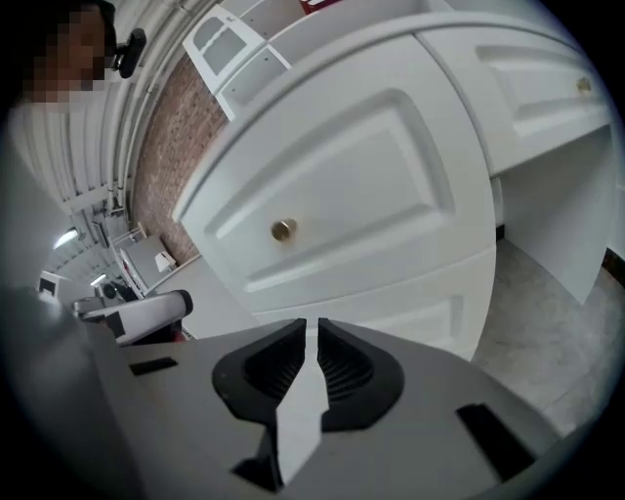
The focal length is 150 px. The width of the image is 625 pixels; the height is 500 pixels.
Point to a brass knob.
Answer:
[284,230]

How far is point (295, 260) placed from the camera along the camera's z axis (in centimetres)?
17.6

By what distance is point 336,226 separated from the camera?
0.461 ft

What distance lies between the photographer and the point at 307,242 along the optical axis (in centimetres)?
15.8

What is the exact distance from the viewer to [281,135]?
0.112 meters

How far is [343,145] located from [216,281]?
91.3cm

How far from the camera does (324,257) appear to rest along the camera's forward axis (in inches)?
6.35

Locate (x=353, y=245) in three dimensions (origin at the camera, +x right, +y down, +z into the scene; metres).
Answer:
(0.042, -0.003, 0.146)

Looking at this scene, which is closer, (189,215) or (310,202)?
(310,202)

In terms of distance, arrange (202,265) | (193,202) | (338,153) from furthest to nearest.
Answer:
(202,265) > (193,202) > (338,153)

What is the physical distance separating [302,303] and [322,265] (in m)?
0.077

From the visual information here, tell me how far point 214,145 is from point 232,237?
0.118 meters

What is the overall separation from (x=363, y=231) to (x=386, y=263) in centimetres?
4.1

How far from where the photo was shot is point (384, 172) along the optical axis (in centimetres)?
10.7

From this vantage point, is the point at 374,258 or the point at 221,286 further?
the point at 221,286

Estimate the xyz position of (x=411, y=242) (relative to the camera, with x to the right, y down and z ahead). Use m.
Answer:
(0.095, -0.006, 0.124)

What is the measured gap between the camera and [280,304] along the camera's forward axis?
0.724 ft

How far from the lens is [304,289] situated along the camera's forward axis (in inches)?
7.51
